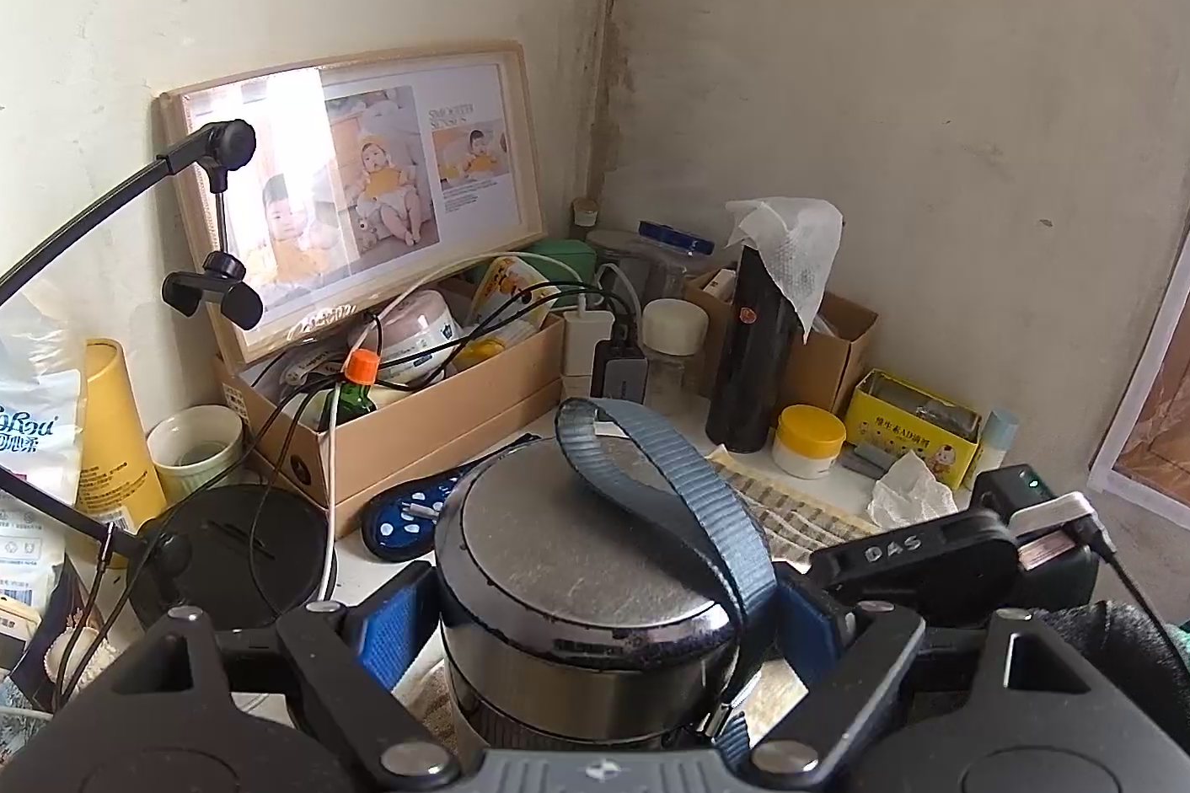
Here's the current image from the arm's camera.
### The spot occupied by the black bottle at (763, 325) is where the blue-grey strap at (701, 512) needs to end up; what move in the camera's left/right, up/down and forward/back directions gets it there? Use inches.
4.8 to the right, 3.9 up, 16.5 forward

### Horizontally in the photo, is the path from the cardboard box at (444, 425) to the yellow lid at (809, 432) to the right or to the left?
right

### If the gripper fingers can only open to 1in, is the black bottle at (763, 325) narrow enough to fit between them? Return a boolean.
false

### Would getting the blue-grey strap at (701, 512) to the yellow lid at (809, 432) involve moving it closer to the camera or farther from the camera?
farther

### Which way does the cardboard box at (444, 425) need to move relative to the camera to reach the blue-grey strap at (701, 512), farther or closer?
closer

